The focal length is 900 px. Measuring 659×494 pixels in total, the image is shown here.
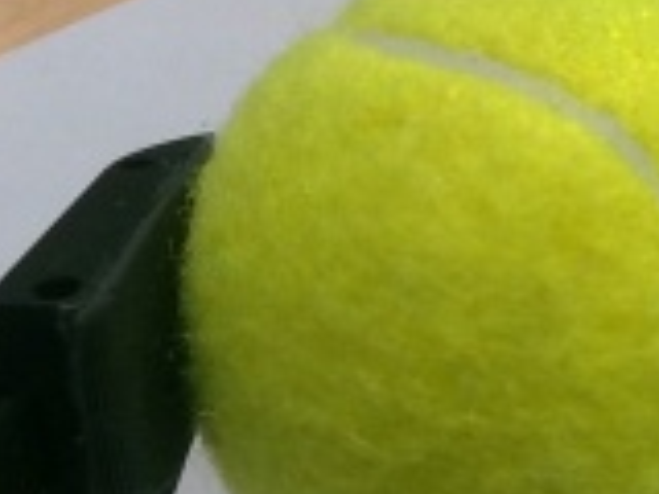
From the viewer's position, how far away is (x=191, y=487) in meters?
0.258

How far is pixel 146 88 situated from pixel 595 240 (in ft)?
1.085

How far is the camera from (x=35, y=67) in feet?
1.247

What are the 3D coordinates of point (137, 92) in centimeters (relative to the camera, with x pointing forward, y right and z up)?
(37.1, -7.4, 6.1)

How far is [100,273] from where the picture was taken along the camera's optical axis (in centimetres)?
8.2

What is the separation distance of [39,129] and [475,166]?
318 millimetres

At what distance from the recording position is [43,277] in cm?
8.2

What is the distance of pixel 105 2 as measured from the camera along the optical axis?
452 mm

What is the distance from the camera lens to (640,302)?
6.2cm

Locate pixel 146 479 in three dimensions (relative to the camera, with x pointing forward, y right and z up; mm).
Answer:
(86, -17, -22)

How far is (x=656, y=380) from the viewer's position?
6.2 cm

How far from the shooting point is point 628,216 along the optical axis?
0.201 ft

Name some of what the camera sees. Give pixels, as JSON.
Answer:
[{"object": "ball", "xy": [545, 294]}]
